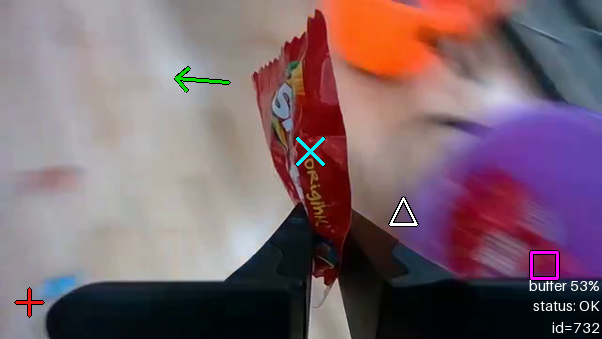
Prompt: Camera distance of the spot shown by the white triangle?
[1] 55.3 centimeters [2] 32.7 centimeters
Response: [2] 32.7 centimeters

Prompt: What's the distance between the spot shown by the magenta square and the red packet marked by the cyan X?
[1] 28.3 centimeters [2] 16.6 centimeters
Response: [1] 28.3 centimeters

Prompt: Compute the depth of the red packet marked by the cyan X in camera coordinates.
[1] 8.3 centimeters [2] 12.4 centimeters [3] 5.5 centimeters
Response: [1] 8.3 centimeters

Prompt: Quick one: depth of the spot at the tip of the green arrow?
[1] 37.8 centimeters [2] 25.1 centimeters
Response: [1] 37.8 centimeters

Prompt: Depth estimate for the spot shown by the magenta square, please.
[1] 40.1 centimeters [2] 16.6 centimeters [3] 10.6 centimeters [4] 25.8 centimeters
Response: [4] 25.8 centimeters

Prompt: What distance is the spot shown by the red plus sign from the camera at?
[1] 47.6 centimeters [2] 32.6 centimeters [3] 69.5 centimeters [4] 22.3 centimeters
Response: [2] 32.6 centimeters

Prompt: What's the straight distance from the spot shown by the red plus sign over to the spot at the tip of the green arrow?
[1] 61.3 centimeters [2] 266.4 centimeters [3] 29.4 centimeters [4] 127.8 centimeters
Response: [3] 29.4 centimeters

